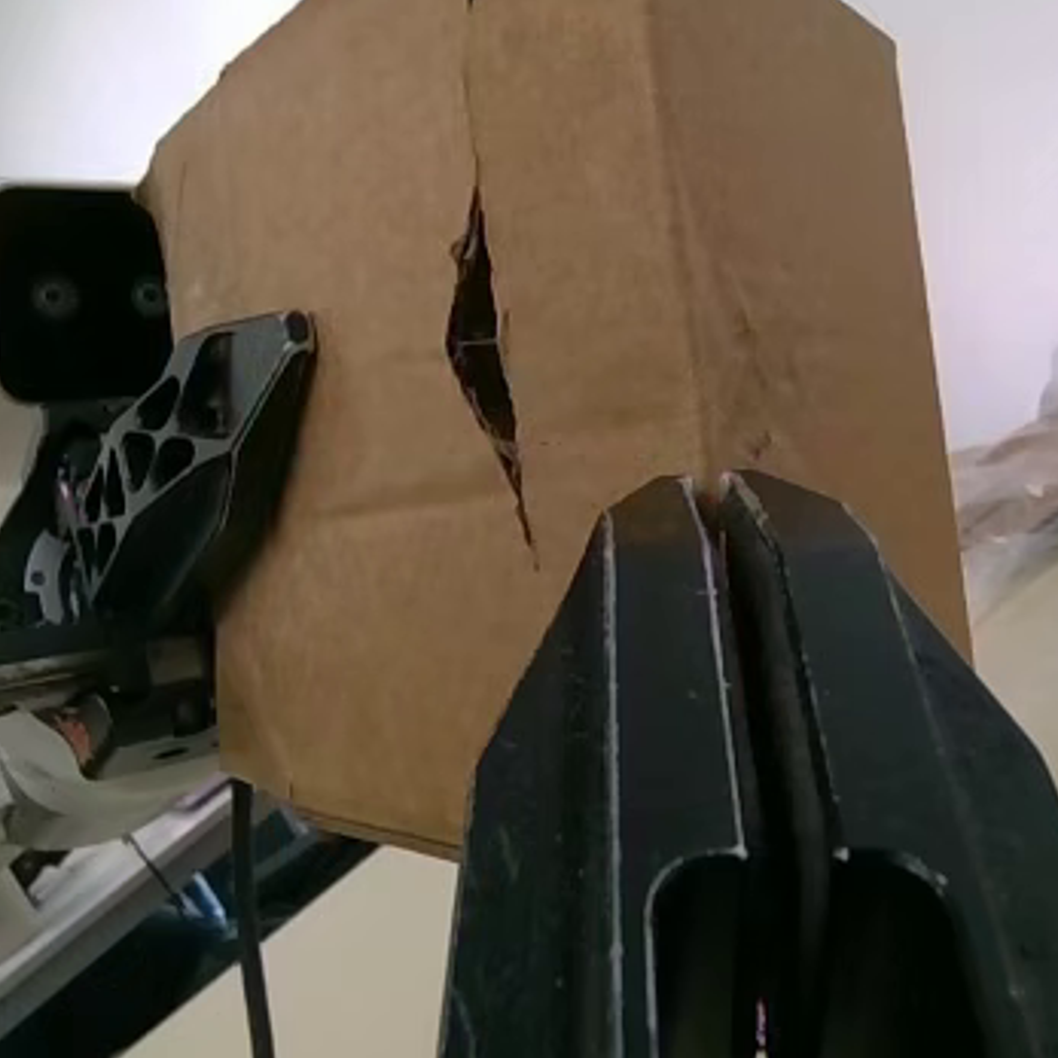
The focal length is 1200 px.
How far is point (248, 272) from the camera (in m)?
0.16
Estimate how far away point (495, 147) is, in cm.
11.7
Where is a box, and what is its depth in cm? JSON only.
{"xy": [562, 157], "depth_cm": 11.0}
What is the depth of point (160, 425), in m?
0.17
